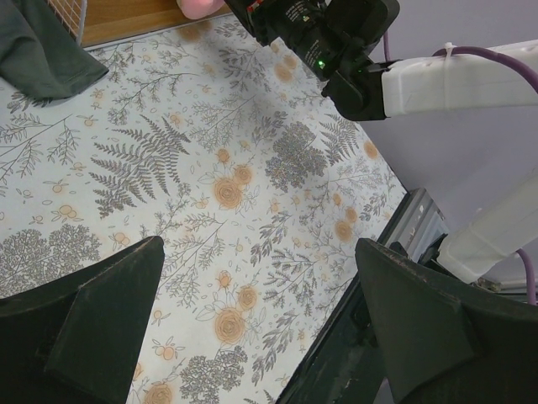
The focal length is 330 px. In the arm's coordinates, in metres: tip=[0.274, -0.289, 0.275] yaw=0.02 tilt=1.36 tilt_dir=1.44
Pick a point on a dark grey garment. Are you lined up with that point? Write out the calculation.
Dark grey garment: pixel (44, 62)
Going straight down, the gripper lands at: (125, 308)
Gap right in the image ≈ -0.133 m
Gap up in the image ≈ 0.233 m
Image right, in the arm's axes = (cos(yaw), sin(yaw)) = (cos(0.02), sin(0.02)) = (1.000, 0.020)
Image up, in the arm's axes = (-sin(yaw), cos(yaw)) = (-0.020, 1.000)
Move = gap right × image right + gap up × image up = -0.133 × (1.000, 0.020) + 0.233 × (-0.020, 1.000) = (-0.138, 0.230) m
Target = tip + move = (0.274, -0.289) + (-0.138, 0.230) = (0.136, -0.059) m
Distance to move = √((-0.138)² + 0.230²) = 0.268 m
Lined up (within 0.02 m)? 0.268 ≥ 0.02, so no
